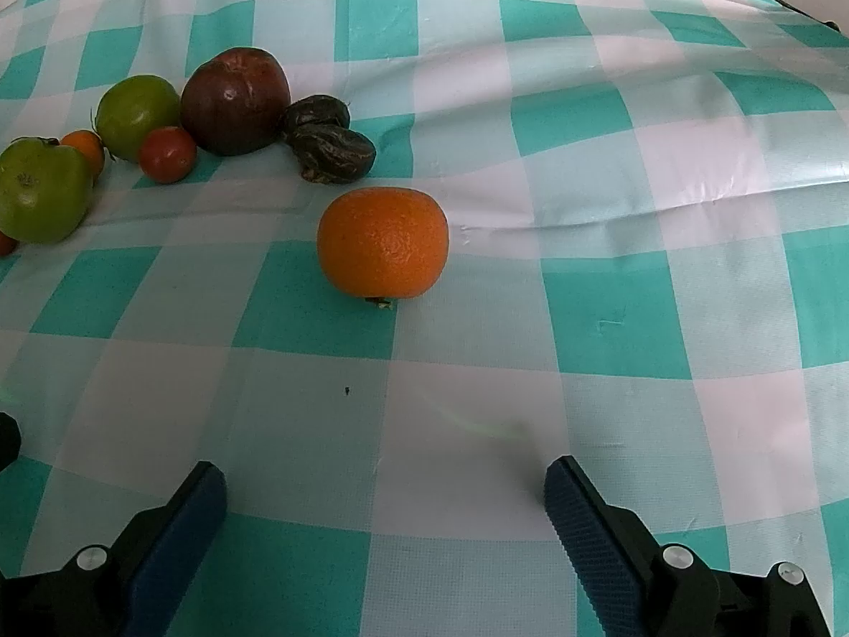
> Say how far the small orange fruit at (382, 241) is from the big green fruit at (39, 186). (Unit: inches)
I get 6.2 inches.
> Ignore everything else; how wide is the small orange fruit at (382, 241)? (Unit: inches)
1.5 inches or so.
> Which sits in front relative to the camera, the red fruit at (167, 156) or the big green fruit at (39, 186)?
Going with the big green fruit.
